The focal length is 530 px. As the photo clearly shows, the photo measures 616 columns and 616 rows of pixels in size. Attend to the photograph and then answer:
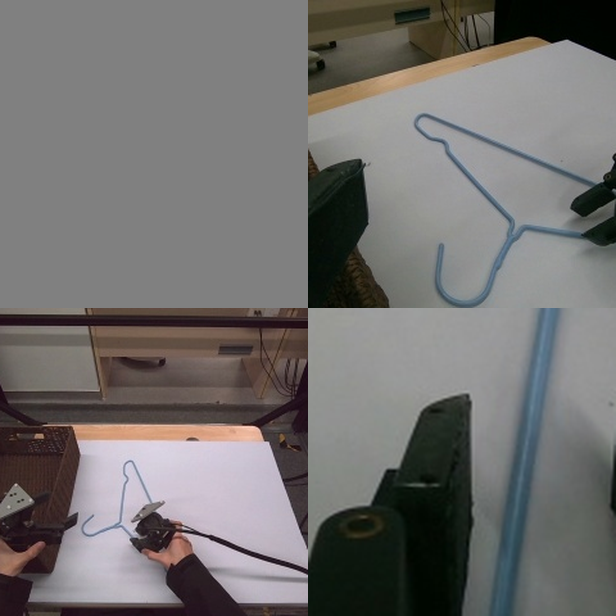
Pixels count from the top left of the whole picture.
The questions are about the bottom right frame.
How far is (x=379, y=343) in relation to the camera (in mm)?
131

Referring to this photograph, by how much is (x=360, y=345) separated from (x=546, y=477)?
0.056m

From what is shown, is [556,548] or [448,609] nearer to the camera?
[448,609]

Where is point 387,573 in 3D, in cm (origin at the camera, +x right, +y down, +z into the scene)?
(-0.8, 1.3, 6.3)

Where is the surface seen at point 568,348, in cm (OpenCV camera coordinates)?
(2.6, -2.7, 12.4)

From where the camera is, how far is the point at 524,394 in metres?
0.123

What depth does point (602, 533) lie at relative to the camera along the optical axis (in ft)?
0.371

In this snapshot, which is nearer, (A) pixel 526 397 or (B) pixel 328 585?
(B) pixel 328 585

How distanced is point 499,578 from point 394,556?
5.2cm

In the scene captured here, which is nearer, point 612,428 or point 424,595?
point 424,595

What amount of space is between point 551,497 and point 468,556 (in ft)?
0.072

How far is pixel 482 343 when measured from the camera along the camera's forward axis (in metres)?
0.127

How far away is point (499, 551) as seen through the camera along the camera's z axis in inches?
4.53

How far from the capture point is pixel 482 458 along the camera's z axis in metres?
0.120

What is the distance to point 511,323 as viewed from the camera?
12.7 cm

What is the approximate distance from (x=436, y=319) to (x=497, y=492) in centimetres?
4.6

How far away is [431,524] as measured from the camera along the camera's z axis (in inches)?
2.91
